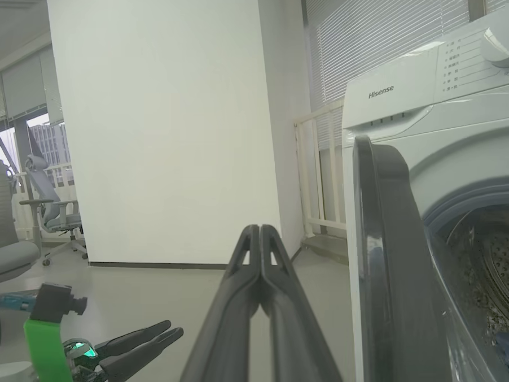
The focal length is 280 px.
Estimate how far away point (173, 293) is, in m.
1.581
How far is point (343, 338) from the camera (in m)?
0.996
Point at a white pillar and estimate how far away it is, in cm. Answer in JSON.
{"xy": [162, 126], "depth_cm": 183.2}
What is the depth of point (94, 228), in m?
2.114
